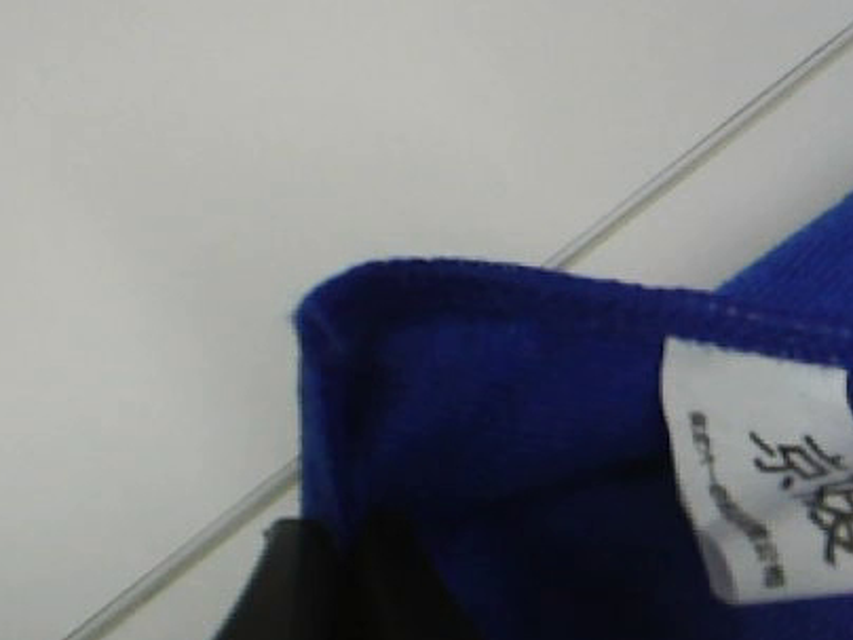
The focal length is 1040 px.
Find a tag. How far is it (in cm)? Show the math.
Location: (813, 474)
Endpoints: (802, 364), (828, 597)
Size in the image = √((828 − 802)² + (597 − 364)²) = 234 px
Real size ≈ 3.5 cm
Distance from the camera = focal length × real size / size in the image = 1040 × 3.5 / 234 = 15.6 cm
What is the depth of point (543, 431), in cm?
16.3
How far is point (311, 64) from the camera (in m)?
0.249
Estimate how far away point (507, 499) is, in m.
0.167
